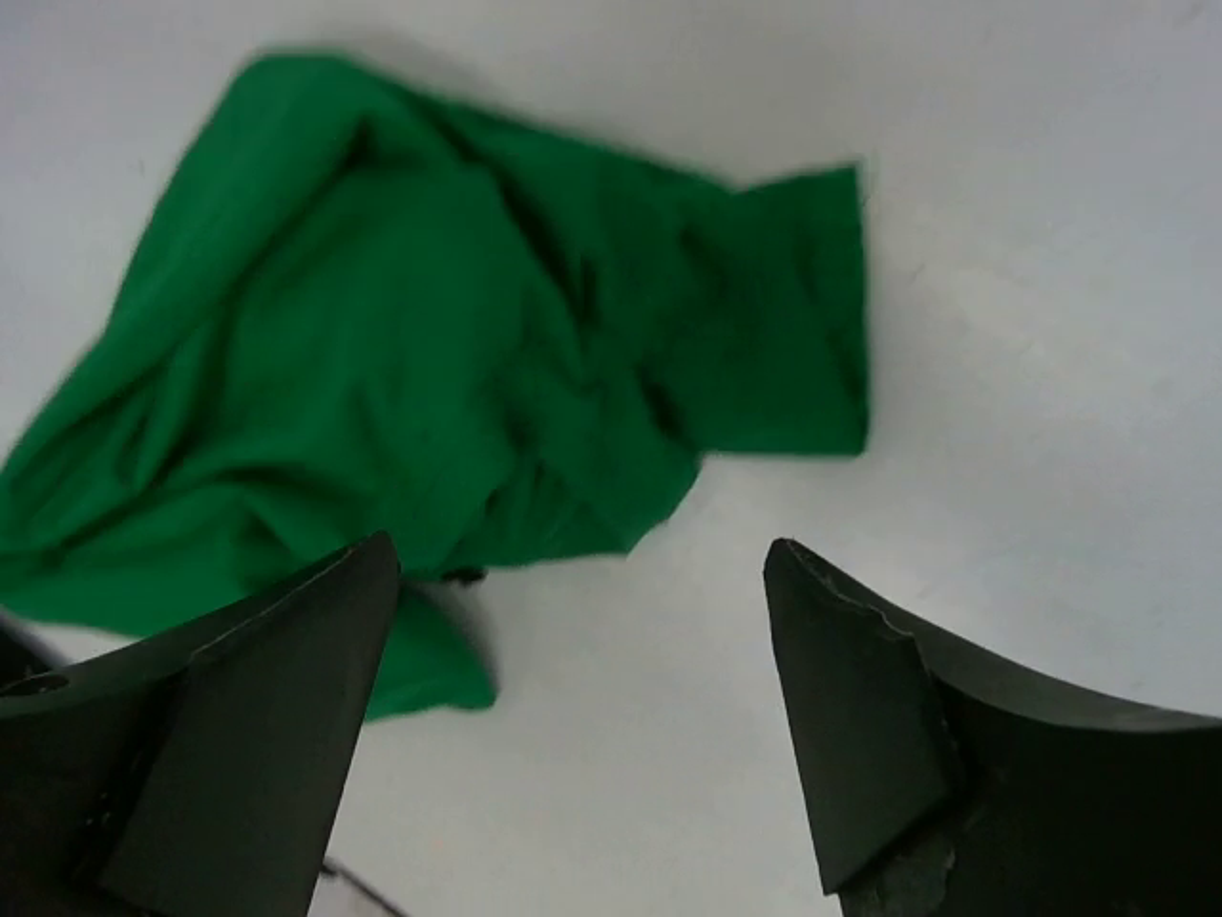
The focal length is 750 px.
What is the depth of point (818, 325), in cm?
24.6
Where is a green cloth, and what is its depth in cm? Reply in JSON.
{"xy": [461, 329], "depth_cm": 22.4}
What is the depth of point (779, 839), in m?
0.314
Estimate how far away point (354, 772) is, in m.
0.371
